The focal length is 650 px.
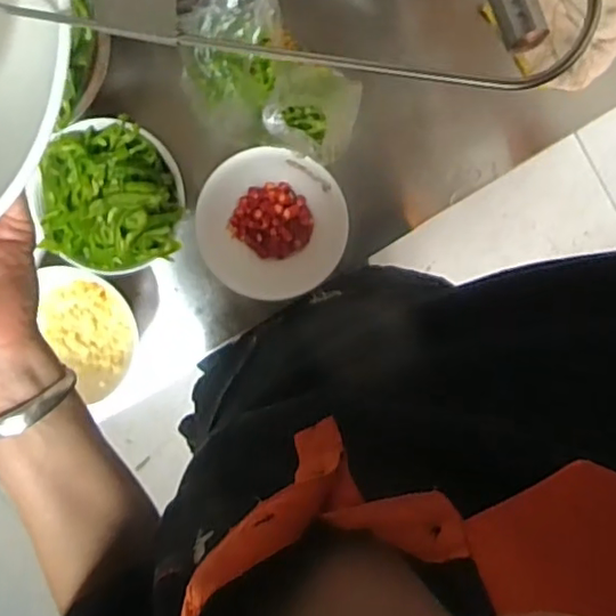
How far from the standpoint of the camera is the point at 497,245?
4.876 ft

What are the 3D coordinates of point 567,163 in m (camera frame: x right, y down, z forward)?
(0.571, -0.318, 1.425)

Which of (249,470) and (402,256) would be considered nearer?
(249,470)

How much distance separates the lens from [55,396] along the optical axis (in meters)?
0.366

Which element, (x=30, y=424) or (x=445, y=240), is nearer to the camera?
(x=30, y=424)

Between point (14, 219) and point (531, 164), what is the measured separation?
127.8 centimetres

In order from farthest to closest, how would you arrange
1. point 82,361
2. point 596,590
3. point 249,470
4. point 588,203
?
point 588,203 → point 82,361 → point 249,470 → point 596,590

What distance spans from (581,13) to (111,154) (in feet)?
1.540

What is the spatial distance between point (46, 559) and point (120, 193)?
0.328 m

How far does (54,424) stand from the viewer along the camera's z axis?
1.188 feet

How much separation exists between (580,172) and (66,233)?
118.5 centimetres

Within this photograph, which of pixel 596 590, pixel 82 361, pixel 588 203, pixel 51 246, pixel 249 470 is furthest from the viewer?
pixel 588 203

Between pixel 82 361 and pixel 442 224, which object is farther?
pixel 442 224

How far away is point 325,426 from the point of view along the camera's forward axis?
0.339 m

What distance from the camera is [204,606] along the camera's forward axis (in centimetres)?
24.1

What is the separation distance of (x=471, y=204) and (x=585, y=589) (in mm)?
1341

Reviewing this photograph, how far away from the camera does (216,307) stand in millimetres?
714

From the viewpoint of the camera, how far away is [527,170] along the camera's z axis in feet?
4.695

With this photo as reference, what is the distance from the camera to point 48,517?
1.249 feet

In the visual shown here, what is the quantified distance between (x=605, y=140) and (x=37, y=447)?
141.5 cm

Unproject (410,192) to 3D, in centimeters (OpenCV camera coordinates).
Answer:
(11.0, -12.5, 69.9)

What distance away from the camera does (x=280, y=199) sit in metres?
0.662

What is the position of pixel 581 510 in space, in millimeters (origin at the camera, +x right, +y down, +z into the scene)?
(82, 61, 194)
